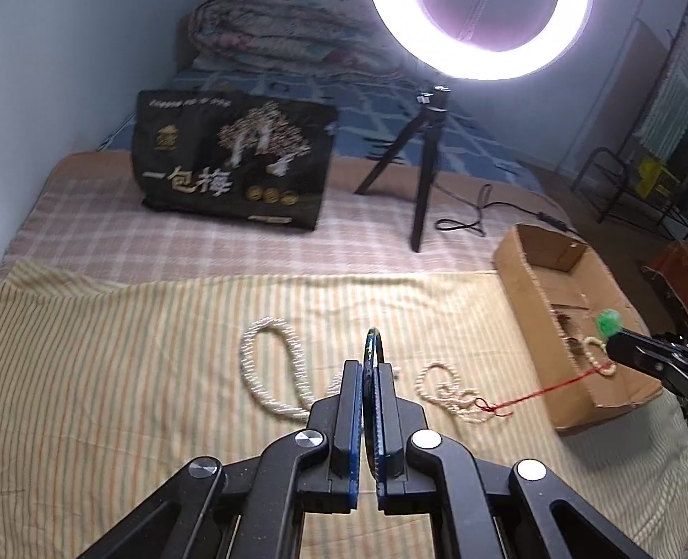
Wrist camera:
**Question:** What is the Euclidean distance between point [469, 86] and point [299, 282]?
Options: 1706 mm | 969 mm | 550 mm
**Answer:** 1706 mm

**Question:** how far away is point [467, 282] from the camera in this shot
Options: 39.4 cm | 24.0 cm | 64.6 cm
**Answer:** 39.4 cm

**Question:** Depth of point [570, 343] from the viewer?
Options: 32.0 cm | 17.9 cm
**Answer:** 32.0 cm

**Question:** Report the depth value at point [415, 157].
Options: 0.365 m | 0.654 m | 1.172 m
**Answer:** 0.654 m

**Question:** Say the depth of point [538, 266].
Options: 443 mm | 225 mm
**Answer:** 443 mm

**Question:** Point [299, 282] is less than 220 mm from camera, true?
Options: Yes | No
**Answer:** No

